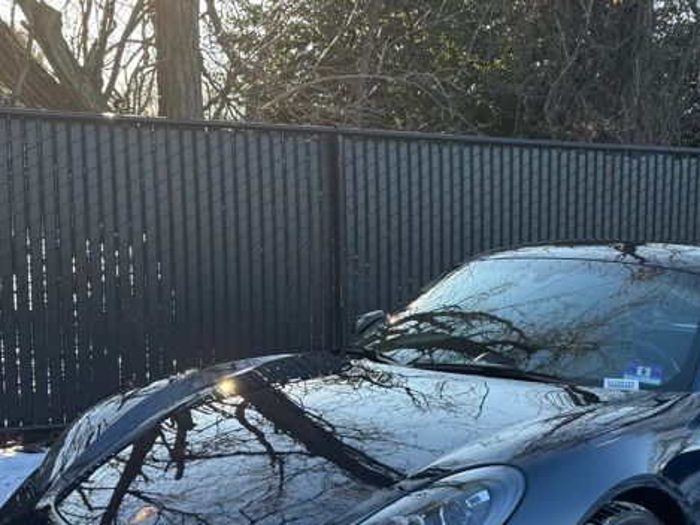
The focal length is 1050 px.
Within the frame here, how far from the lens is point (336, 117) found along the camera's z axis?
11.8 meters

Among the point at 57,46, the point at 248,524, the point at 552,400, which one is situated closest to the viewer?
the point at 248,524

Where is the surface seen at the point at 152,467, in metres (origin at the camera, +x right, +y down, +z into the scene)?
(-0.55, 0.59, 3.04)

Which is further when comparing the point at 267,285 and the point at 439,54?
the point at 439,54

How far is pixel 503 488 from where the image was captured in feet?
8.13

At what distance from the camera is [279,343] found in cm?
736

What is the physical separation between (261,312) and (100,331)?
1.06 meters

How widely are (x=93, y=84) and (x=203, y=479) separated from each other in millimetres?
8164

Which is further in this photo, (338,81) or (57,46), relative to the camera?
(338,81)

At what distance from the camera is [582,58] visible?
1267cm

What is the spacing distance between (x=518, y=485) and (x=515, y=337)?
119 centimetres

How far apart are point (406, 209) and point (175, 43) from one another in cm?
259

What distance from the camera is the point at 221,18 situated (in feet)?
39.3

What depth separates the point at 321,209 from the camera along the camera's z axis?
7.48m

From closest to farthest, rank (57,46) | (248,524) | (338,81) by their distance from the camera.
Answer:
(248,524), (57,46), (338,81)

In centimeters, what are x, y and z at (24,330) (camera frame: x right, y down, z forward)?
(-194, 43, 666)

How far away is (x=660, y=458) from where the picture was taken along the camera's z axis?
2772 mm

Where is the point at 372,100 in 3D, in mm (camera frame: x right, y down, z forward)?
(292, -1877, 12597)

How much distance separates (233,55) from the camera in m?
11.2

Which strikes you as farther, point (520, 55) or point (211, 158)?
point (520, 55)

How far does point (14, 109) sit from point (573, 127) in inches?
305

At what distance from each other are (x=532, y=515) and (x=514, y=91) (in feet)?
36.9

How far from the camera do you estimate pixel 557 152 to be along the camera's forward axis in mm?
8341
